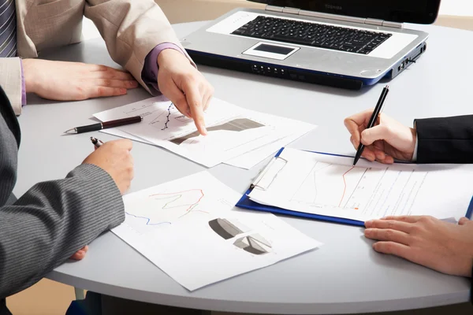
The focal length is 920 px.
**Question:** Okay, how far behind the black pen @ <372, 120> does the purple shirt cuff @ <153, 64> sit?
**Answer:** 0.24 m.

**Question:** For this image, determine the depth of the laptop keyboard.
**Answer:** 1.60 m.

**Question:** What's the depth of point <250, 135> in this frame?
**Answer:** 1.33 m.

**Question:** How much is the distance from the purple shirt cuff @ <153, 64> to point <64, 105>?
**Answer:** 0.16 m.

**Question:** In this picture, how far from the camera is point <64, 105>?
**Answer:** 1.43 m.

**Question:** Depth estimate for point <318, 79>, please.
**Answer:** 1.48 m.

